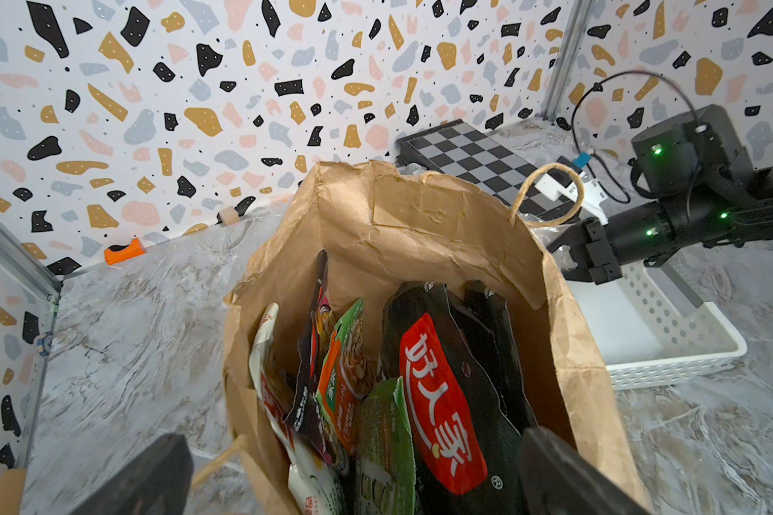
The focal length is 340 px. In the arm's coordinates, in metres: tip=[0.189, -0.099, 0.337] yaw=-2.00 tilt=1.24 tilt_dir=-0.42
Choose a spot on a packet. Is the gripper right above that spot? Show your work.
Packet: pixel (346, 381)
Going straight down, the gripper lands: below the picture
Error right in the picture ≈ -0.014 m
Error up in the picture ≈ 0.090 m
Picture right, in the arm's axes = (cos(yaw), sin(yaw)) = (cos(-2.00), sin(-2.00)) = (-0.416, -0.909)
Picture up, in the arm's axes = (-sin(yaw), cos(yaw)) = (0.909, -0.416)
Move = error right * picture right + error up * picture up = -0.014 * (-0.416, -0.909) + 0.090 * (0.909, -0.416) = (0.088, -0.025) m
Target = tip + move = (0.189, -0.099) + (0.088, -0.025) = (0.277, -0.124) m
Length of the move = sqrt(0.088^2 + (-0.025)^2) = 0.091 m
Lined up (within 0.02 m)? 0.091 >= 0.02, so no
